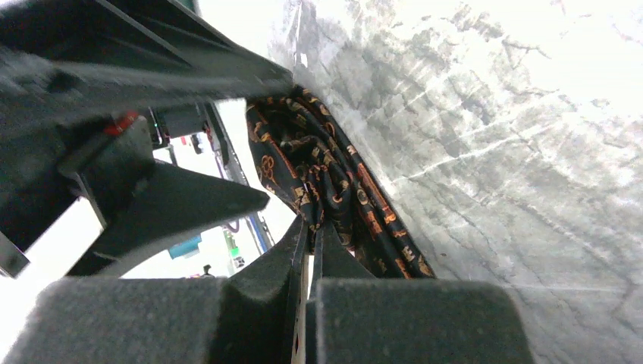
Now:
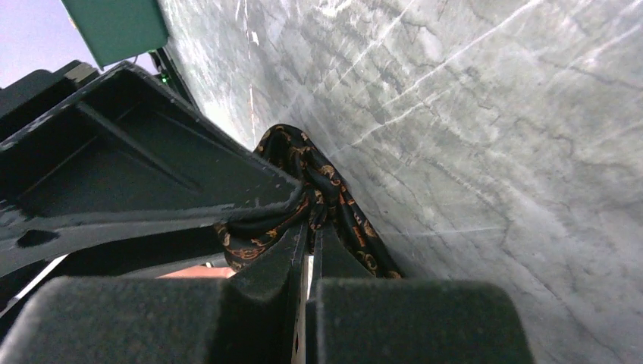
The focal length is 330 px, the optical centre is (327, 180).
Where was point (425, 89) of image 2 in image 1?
[524, 120]
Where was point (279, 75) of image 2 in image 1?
[327, 99]
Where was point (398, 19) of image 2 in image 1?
[498, 41]
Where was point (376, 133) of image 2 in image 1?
[445, 167]
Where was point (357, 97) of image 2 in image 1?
[425, 126]
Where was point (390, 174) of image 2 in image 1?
[456, 213]
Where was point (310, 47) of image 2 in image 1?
[372, 70]
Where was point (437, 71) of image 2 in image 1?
[545, 101]
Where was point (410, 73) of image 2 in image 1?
[505, 102]
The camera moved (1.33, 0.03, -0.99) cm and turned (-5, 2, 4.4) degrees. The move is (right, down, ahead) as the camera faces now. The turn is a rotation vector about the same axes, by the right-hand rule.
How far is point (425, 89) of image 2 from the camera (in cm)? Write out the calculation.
In image 1: (524, 120)
Lens distortion: small
With the camera's turn undone = (524, 120) rotated by (5, -2, -4.4) degrees = (507, 77)
Shift in x = 507 − 425 = 82 px
Pixels from centre = 507 − 327 = 180 px
Depth = (focal length × move right − pixels from centre × move ahead) / shift = (330 × 1.33 − 180 × (-0.99)) / 82 = (438.9 − (-178.2)) / 82 = 617.1 / 82 = 7.5 cm
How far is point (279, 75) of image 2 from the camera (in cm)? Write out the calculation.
In image 1: (327, 99)
Lens distortion: small
With the camera's turn undone = (327, 99) rotated by (5, -2, -4.4) degrees = (308, 68)
Shift in x = 308 − 279 = 29 px
Pixels from centre = 308 − 327 = -19 px
Depth = (focal length × move right − pixels from centre × move ahead) / shift = (330 × 1.33 − (-19) × (-0.99)) / 29 = (438.9 − 18.81) / 29 = 420.09 / 29 = 14.5 cm
